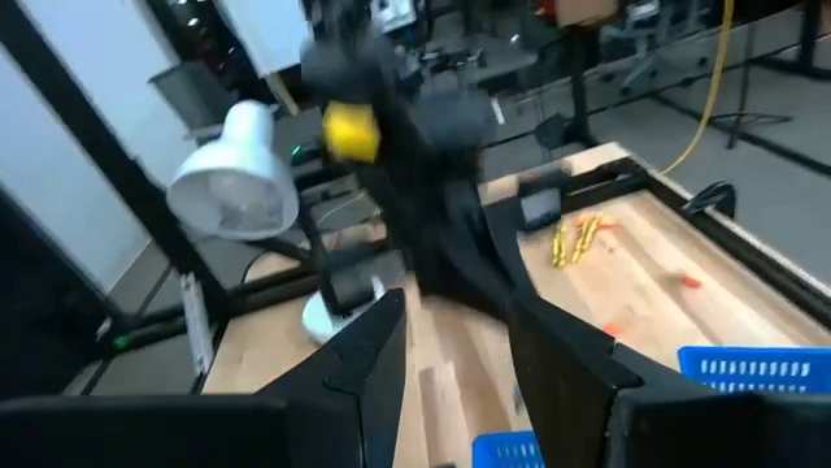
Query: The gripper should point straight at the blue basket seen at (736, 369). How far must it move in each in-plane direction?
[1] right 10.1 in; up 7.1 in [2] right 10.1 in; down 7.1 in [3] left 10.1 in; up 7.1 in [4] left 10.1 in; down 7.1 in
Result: [2] right 10.1 in; down 7.1 in
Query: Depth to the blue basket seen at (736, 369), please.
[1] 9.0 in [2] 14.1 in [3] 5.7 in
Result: [2] 14.1 in
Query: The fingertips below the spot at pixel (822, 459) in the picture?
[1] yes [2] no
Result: [2] no
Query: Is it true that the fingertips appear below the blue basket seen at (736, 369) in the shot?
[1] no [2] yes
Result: [1] no
